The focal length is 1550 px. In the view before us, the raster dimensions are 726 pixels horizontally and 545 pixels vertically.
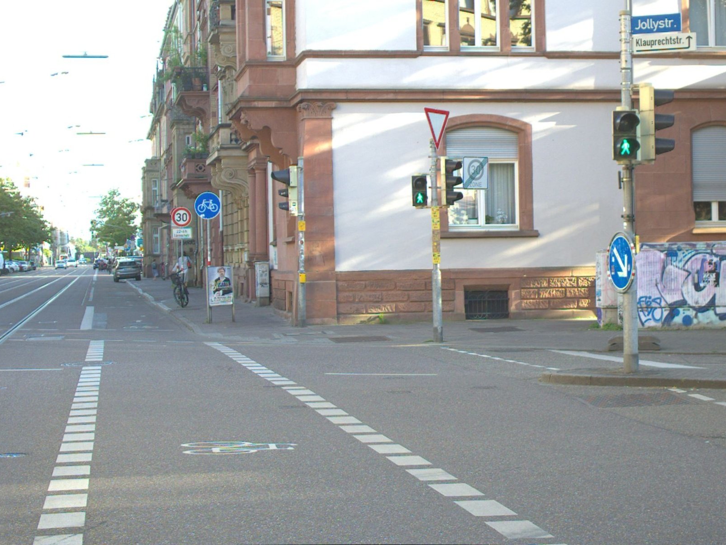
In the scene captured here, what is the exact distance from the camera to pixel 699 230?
33515 mm

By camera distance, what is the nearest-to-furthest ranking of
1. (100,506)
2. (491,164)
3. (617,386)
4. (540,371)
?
(100,506), (617,386), (540,371), (491,164)

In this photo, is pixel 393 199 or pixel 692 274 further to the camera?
pixel 393 199

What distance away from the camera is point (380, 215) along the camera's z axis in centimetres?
3261

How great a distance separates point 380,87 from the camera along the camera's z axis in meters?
32.6

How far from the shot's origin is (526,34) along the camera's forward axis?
38.7 meters

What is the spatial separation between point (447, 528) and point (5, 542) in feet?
7.78

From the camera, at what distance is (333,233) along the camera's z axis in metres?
32.3

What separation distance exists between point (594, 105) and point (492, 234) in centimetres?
356

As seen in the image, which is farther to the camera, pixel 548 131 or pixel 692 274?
pixel 548 131

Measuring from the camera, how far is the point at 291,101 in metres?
33.7

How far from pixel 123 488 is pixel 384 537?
7.84 ft

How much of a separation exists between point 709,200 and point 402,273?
6974mm

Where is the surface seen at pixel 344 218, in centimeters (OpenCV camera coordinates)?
(-39, -111, 3240)

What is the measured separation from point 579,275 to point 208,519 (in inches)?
986

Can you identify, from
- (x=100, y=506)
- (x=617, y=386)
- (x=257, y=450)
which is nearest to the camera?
(x=100, y=506)

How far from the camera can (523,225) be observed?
110 feet

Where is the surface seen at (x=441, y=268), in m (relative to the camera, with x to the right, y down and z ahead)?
(1.66, -0.08, 32.78)

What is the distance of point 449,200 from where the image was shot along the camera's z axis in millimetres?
32782

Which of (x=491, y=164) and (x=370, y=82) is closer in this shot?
(x=491, y=164)

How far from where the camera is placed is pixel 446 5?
38.4 metres

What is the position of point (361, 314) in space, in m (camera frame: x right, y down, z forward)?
(-0.03, 0.88, 32.48)

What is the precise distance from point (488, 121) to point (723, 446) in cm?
2129
